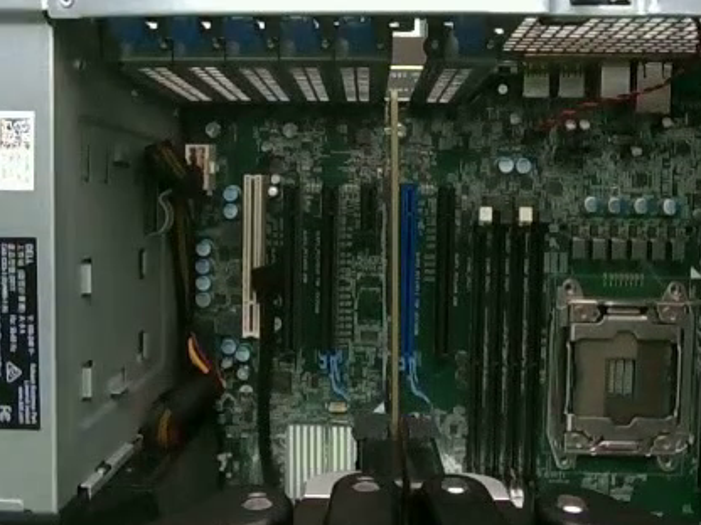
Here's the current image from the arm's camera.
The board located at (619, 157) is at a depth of 35 cm.
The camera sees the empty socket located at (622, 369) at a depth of 36 cm.
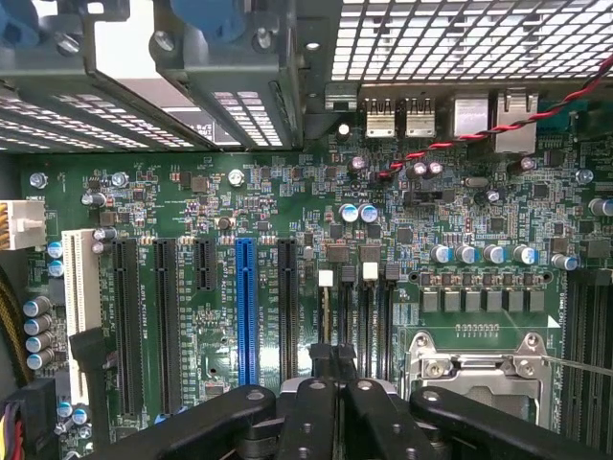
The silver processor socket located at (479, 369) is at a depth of 19 cm.
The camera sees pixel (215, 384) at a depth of 20 cm.
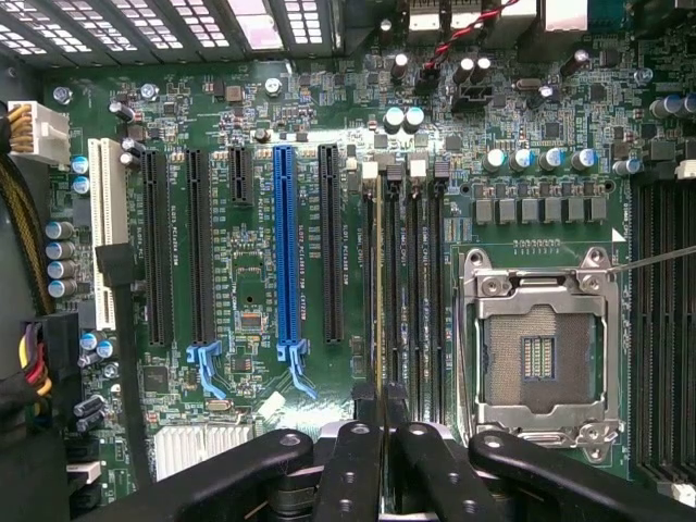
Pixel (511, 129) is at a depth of 20 cm.
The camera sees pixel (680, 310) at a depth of 20 cm.
